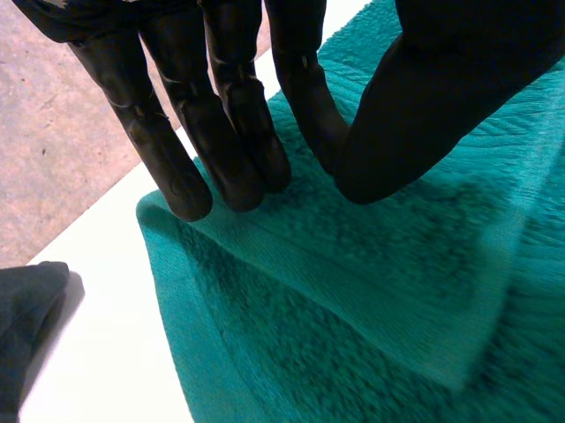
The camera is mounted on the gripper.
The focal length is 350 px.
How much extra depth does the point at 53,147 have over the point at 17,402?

31.6 cm

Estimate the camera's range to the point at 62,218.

52.5 cm

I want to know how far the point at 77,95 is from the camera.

50.4 cm

